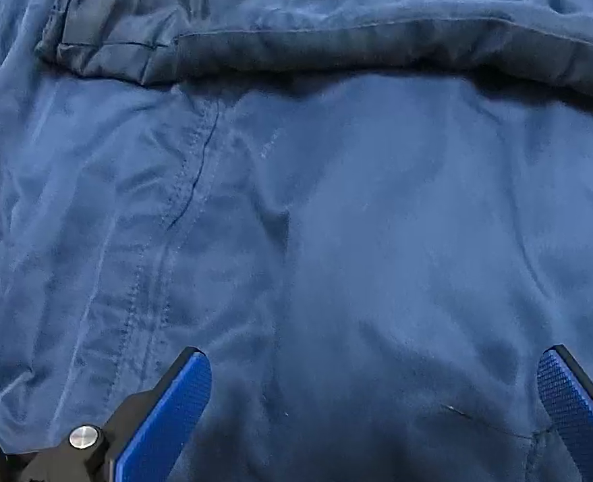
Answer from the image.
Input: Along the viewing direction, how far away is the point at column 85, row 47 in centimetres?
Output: 22.2 cm
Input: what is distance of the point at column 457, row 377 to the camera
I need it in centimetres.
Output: 12.3 cm
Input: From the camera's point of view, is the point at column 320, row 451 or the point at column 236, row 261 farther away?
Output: the point at column 236, row 261
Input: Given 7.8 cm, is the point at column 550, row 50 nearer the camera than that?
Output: no
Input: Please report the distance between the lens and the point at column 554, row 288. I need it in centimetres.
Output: 12.5 cm
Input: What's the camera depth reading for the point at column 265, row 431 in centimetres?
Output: 14.1 cm
